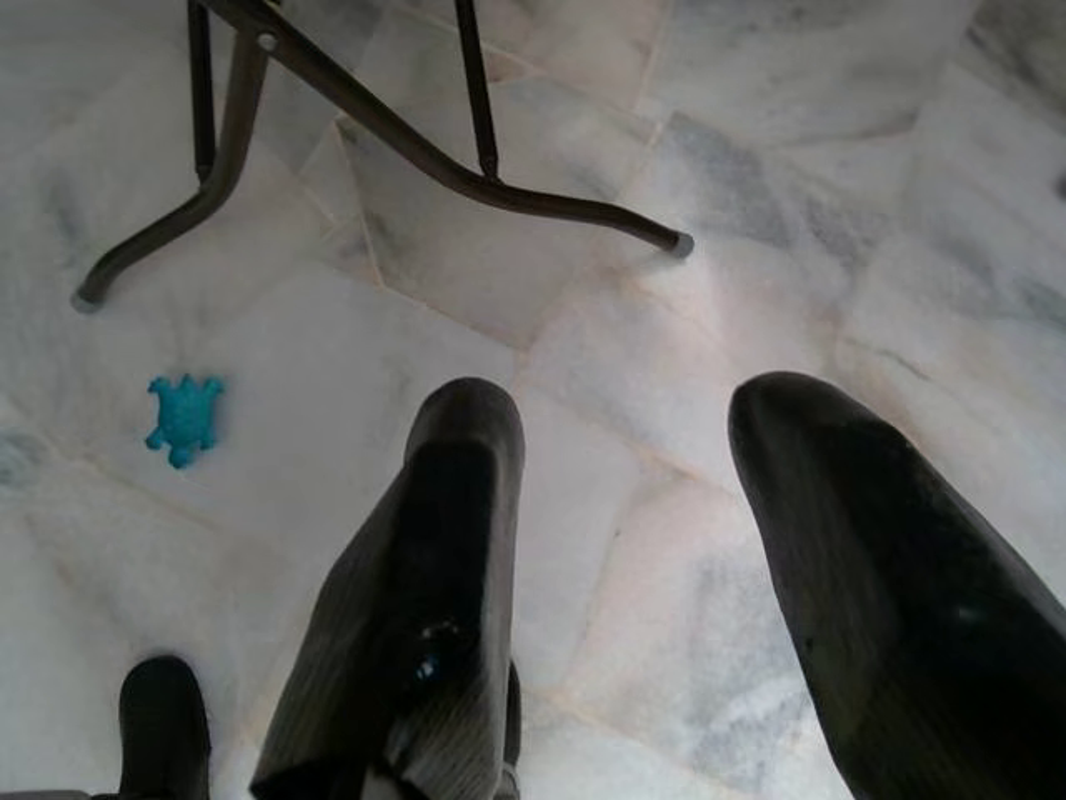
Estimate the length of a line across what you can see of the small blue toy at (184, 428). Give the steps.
Actual span ≈ 9.0 cm
Edges: (183, 467), (186, 376)
Span in pixels = √((186 − 183)² + (467 − 376)²) = 91 px
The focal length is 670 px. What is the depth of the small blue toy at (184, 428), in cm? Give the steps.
Depth = focal length × actual span / span in pixels = 670 × 9.0 / 91 = 66.3 cm
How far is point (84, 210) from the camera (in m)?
0.734
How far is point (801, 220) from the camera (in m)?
0.758
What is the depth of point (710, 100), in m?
0.796
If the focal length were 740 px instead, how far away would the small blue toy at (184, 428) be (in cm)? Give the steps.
Depth = focal length × actual span / span in pixels = 740 × 9.0 / 91 = 73.2 cm
